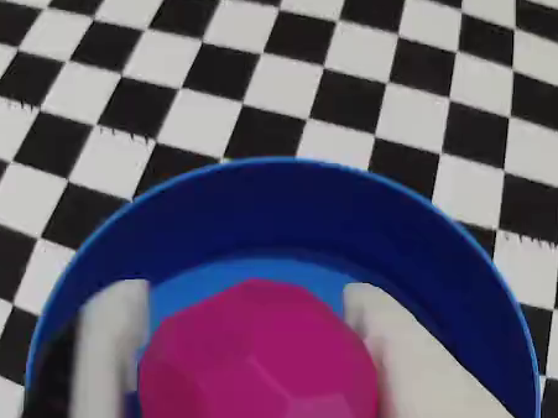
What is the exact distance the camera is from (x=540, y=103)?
20.5cm

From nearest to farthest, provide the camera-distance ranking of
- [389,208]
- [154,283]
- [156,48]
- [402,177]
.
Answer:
1. [389,208]
2. [154,283]
3. [402,177]
4. [156,48]

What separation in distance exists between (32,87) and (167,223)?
8.4cm

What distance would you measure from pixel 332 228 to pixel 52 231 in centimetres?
7.6

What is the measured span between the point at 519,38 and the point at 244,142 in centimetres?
10.5

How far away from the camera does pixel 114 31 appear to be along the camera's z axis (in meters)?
0.213

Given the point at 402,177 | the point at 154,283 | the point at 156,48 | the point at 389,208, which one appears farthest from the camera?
the point at 156,48

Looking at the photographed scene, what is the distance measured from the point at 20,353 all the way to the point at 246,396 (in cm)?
10.7

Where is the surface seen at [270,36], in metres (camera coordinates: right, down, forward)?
(-0.003, -0.055, 0.213)

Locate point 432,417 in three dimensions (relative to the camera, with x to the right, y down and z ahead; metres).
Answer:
(0.019, 0.026, 0.078)

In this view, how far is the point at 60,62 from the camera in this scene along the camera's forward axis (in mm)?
206

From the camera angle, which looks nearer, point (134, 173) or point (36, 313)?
point (36, 313)

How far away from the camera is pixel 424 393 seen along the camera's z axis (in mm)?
82

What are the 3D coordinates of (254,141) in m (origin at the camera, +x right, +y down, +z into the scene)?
(-0.007, -0.019, 0.194)

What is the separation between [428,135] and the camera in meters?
0.197

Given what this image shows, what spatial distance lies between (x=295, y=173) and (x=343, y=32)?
87 millimetres

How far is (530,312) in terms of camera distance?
171 millimetres

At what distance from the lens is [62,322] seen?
0.133 m

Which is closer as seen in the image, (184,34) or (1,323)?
(1,323)

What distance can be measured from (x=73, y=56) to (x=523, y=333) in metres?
0.160

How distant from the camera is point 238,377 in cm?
7.9

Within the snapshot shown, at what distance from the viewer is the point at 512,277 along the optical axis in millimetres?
176
